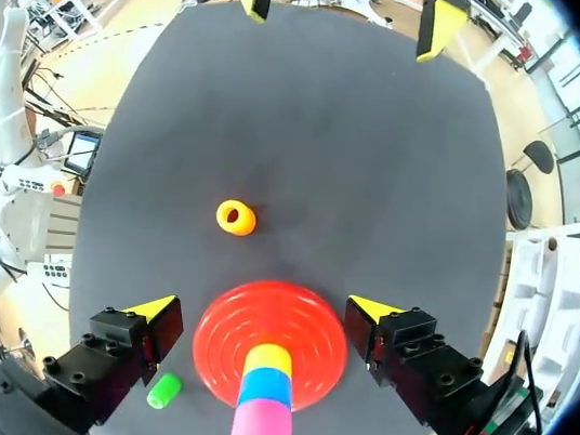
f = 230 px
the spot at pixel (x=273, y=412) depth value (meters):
0.106
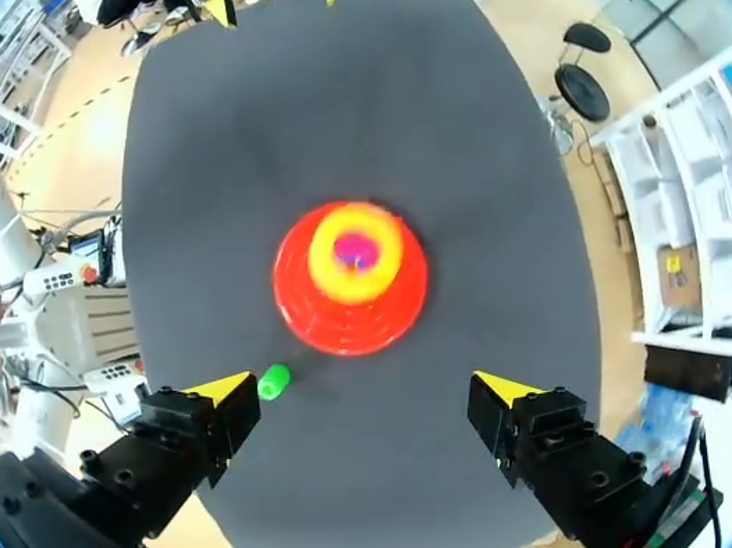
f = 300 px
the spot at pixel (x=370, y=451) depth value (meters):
0.321
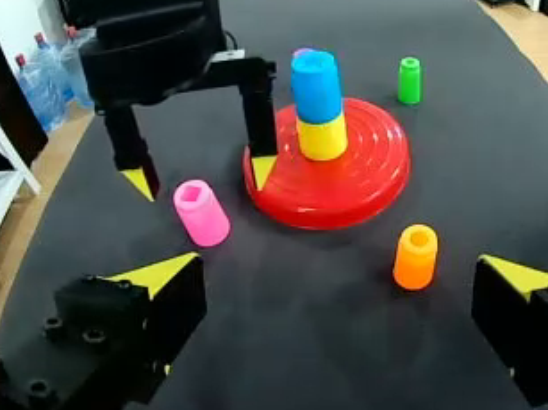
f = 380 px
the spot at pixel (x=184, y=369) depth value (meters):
0.283
